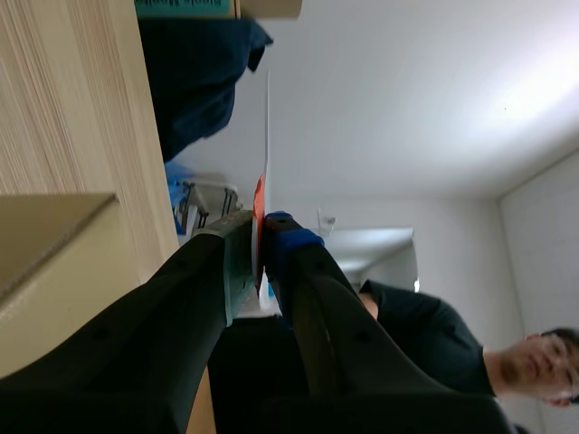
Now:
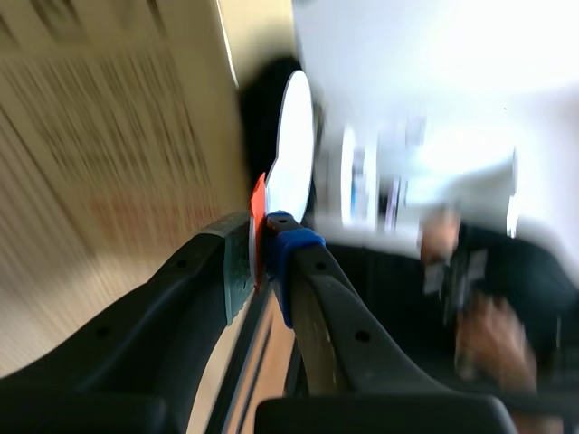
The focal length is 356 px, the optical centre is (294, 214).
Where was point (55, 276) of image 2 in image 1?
out of view
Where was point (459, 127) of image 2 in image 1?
[364, 221]
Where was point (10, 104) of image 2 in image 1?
out of view
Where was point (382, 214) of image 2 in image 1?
hidden
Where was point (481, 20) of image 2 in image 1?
[371, 140]
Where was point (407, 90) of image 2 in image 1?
[316, 191]
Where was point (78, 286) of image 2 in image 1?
out of view
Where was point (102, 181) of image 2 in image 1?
out of view
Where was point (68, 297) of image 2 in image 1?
out of view
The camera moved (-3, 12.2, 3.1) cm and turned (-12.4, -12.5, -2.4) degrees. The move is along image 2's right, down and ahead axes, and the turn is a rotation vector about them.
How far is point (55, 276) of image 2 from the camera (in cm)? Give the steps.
Same point in image 1: out of view, so can't triangulate
Estimated depth ≈ 17.6 cm
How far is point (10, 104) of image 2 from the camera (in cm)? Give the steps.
Same point in image 1: out of view, so can't triangulate
Estimated depth ≈ 14.0 cm
